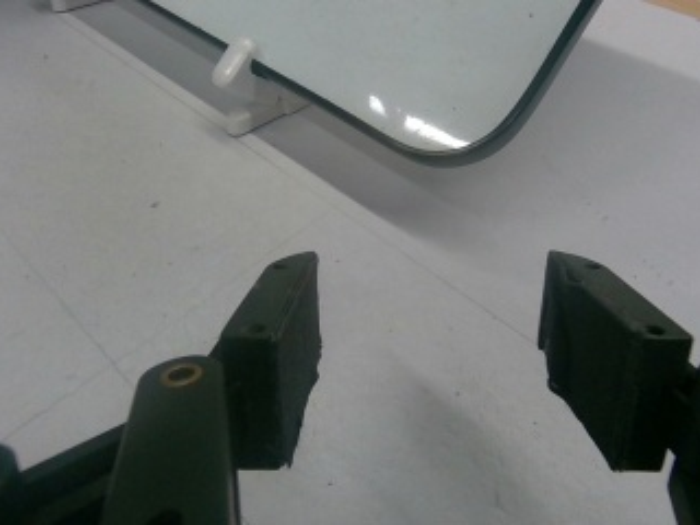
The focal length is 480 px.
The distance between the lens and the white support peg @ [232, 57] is 7.7 inches.
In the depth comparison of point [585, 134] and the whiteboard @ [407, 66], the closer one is the whiteboard @ [407, 66].
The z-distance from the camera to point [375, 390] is 5.6 inches.
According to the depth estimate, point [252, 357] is 2.8 inches from the camera.
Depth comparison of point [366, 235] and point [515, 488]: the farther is point [366, 235].
